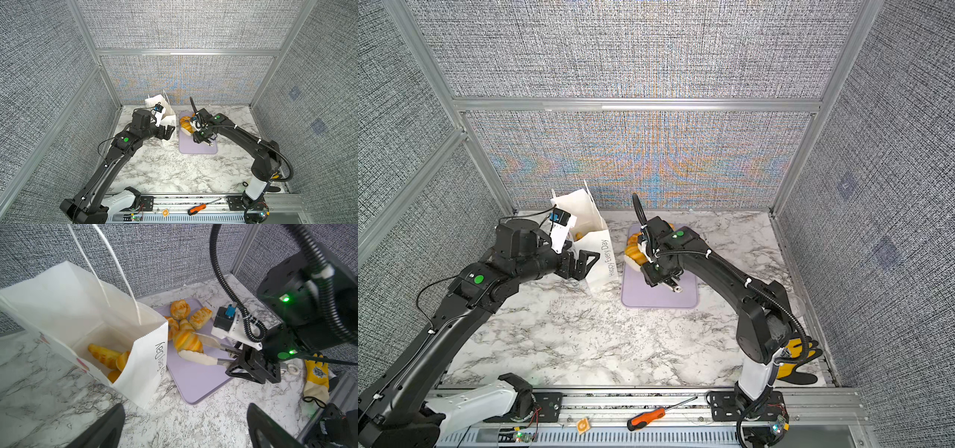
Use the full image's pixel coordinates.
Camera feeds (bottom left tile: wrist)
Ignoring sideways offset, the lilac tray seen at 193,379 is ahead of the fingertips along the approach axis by 0.257 m.
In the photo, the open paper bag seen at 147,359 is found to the left of the gripper.
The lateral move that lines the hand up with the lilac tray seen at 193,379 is 0.035 m right.
